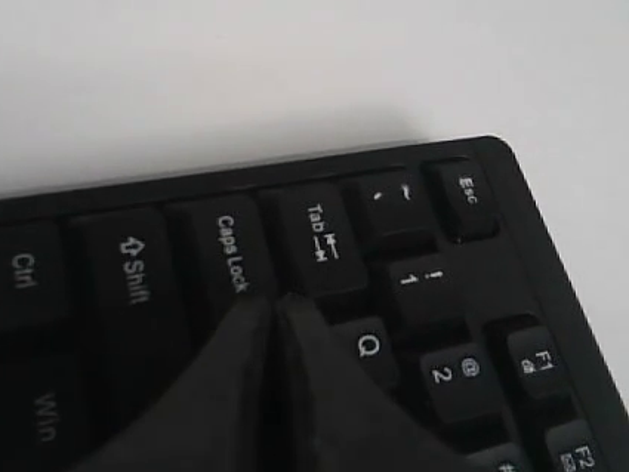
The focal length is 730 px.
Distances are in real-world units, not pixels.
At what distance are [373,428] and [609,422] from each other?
0.096 metres

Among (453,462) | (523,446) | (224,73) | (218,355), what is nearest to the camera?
(453,462)

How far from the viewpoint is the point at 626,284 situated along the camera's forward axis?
202 mm

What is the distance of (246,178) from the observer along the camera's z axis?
0.487ft

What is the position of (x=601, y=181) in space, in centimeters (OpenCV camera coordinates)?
(8.0, -1.6, 21.2)

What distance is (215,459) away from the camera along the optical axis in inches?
2.72

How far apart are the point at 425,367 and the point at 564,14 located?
0.464 ft

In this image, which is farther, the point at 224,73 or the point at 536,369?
the point at 224,73

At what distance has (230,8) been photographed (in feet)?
0.597

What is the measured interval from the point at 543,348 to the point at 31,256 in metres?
0.102

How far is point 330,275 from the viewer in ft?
0.471

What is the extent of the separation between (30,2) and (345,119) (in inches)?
3.16

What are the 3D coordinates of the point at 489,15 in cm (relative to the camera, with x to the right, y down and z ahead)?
(5.2, -6.6, 21.8)

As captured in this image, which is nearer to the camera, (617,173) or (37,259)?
(37,259)

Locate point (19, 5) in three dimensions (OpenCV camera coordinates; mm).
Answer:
(-67, -52, 159)

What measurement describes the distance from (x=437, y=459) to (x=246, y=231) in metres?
0.076

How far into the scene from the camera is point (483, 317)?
15.6cm

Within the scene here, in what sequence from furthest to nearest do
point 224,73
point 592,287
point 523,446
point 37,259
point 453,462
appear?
point 592,287
point 224,73
point 523,446
point 37,259
point 453,462

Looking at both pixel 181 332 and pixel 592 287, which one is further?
pixel 592 287

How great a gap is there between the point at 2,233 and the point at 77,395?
3.2cm

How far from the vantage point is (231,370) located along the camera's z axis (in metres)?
0.090

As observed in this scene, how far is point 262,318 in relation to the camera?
10.6 centimetres

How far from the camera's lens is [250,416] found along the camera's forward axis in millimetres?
81
